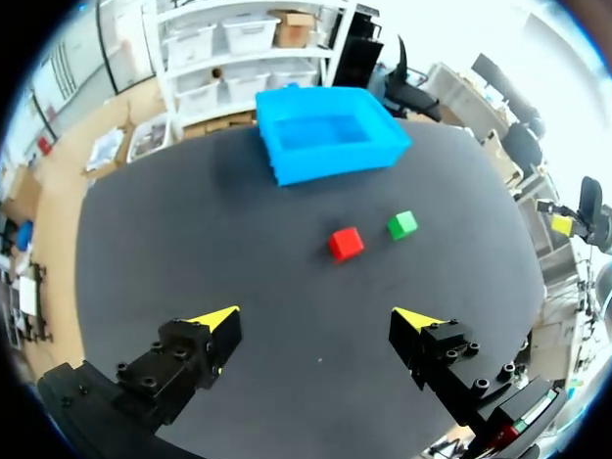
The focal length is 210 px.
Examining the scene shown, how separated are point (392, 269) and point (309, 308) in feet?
0.425

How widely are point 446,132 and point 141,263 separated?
2.593 ft

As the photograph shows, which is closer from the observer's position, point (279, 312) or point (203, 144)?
point (279, 312)

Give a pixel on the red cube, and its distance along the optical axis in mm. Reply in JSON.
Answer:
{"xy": [345, 243], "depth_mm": 249}

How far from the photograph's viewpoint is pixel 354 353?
22.1 cm

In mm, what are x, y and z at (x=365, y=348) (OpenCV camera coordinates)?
(75, 153, 224)

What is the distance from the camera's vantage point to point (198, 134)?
4.165 ft

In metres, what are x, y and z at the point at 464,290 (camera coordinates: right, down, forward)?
(0.281, 0.107, 0.276)

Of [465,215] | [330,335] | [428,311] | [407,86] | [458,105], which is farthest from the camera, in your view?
[458,105]

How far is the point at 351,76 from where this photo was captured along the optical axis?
1.331m

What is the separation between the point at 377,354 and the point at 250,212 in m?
0.257

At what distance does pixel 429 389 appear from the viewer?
0.201 m

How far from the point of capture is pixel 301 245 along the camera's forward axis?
26.9cm

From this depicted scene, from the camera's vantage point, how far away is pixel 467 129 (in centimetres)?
53.9

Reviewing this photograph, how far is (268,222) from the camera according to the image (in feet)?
0.903

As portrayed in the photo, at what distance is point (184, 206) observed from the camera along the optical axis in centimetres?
26.4

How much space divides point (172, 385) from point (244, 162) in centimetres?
31.7

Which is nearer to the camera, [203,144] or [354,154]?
[354,154]
